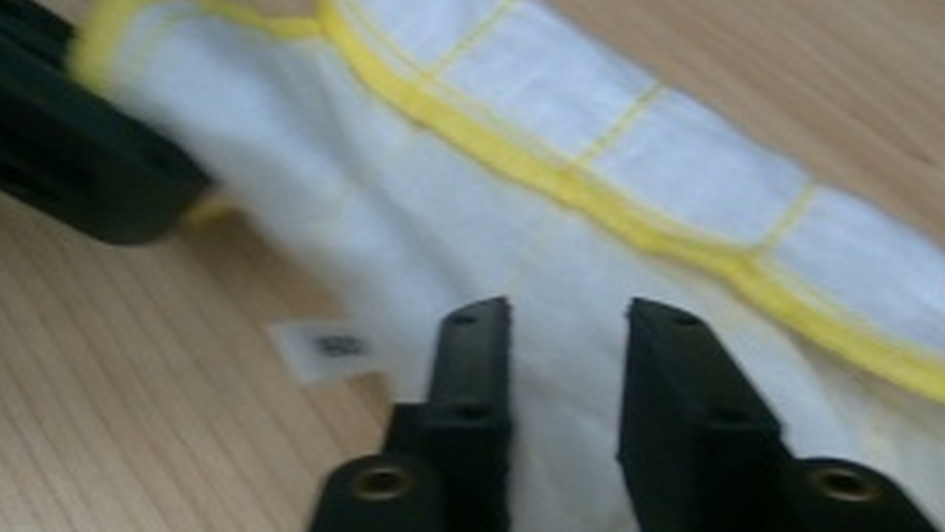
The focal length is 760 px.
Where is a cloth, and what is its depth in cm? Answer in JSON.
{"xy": [446, 148], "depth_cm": 18.7}
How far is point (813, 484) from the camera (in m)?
0.069
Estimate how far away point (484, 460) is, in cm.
7.3
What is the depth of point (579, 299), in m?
0.169
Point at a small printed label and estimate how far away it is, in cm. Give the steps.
Position in the image: (327, 348)
Edges: (281, 353), (376, 353)
Size in pixels = 376 - 281 = 95 px
Actual size ≈ 2.1 cm
Depth = focal length * actual size / size in pixels = 760 * 2.1 / 95 = 16.8 cm
